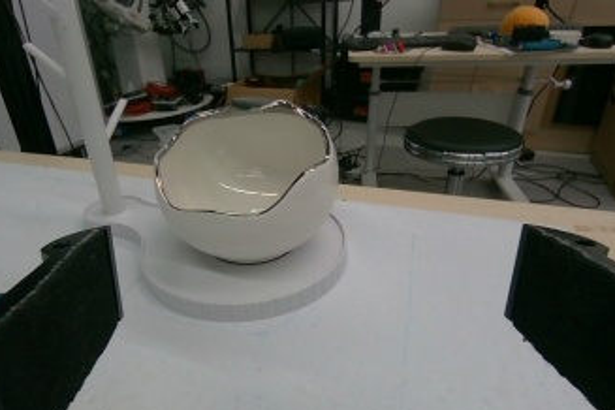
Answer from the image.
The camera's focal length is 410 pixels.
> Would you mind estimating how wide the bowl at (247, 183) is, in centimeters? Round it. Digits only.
12
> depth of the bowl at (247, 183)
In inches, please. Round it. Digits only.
13
